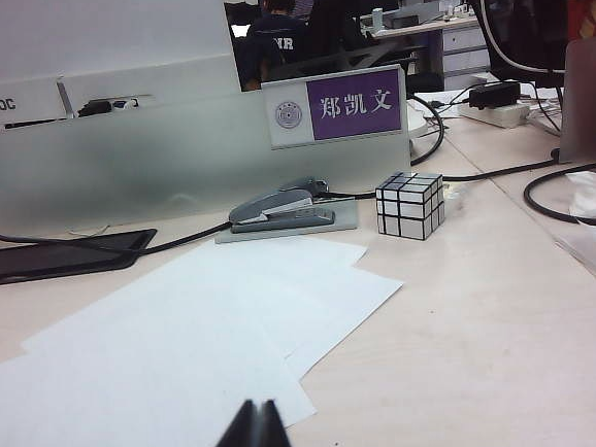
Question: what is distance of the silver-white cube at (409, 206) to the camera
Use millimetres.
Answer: 510 millimetres

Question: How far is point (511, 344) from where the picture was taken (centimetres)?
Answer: 34.8 centimetres

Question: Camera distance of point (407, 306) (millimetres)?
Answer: 412 millimetres

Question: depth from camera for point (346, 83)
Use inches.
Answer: 24.0 inches

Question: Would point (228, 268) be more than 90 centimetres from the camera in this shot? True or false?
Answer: false

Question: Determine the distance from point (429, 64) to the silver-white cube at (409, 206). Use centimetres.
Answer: 338.9 centimetres

